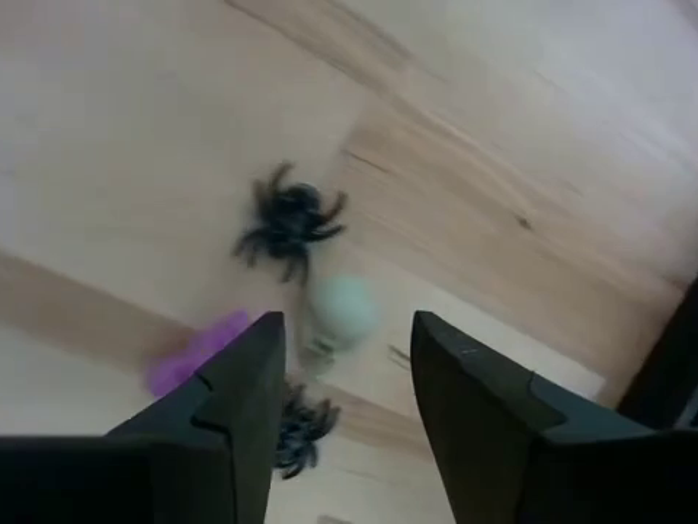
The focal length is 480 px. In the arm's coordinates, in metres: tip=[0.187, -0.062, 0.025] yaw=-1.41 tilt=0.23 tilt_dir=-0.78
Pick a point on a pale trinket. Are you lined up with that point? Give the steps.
Pale trinket: at (339, 309)
Where the gripper would land: (323, 293)
Offset right in the picture ≈ 0.005 m
Offset up in the picture ≈ -0.006 m
Picture right, in the arm's axes = (cos(yaw), sin(yaw)) = (cos(-1.41), sin(-1.41)) = (0.160, -0.987)
Picture up, in the arm's axes = (-sin(yaw), cos(yaw)) = (0.987, 0.160)
Move = offset right × picture right + offset up × picture up = 0.005 × (0.160, -0.987) + (-0.006) × (0.987, 0.160) = (-0.005, -0.006) m
Goal = tip + move = (0.187, -0.062) + (-0.005, -0.006) = (0.182, -0.068) m
Distance to move = √((-0.005)² + (-0.006)²) = 0.008 m
Lined up (within 0.02 m)? 0.008 < 0.02, so yes
